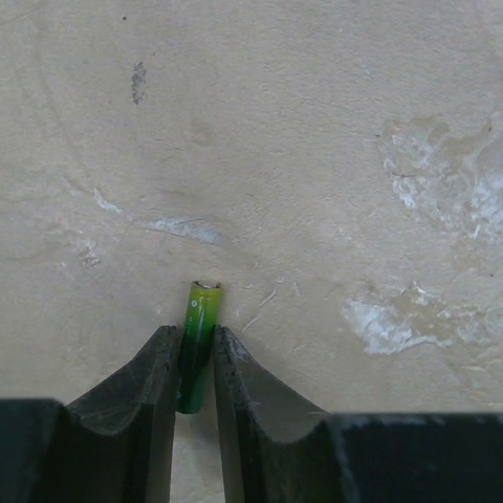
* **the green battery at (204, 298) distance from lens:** 6 inches
